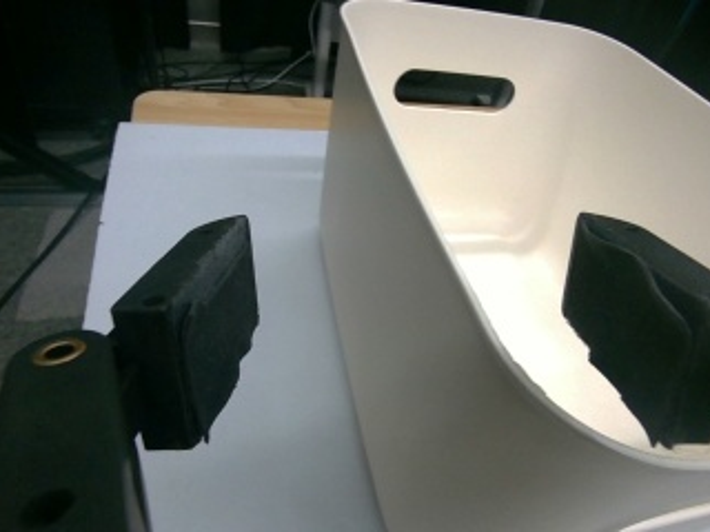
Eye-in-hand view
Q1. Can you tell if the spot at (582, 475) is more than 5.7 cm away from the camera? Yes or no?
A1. yes

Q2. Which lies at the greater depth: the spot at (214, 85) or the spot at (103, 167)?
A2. the spot at (214, 85)

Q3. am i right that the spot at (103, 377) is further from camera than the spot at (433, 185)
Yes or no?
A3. no

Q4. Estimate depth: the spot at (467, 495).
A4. 12.9 cm

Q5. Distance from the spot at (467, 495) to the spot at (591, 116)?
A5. 26.7 cm

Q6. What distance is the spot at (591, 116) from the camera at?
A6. 30.4 cm

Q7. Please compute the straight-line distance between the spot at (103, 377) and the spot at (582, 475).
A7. 9.1 cm

